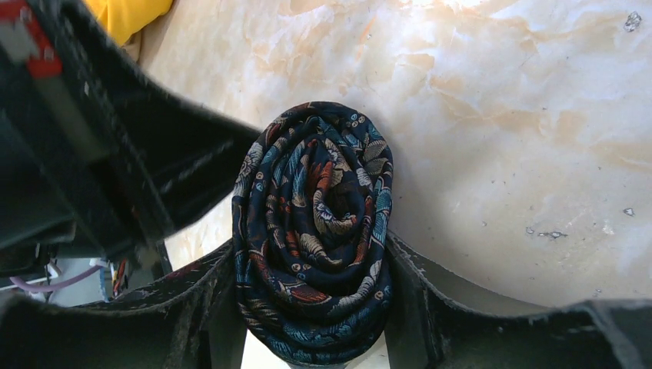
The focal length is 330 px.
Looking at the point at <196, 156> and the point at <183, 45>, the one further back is the point at <183, 45>.
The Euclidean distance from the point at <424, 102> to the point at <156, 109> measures 11.3 centimeters.
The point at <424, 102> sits 14.4 centimeters from the camera.
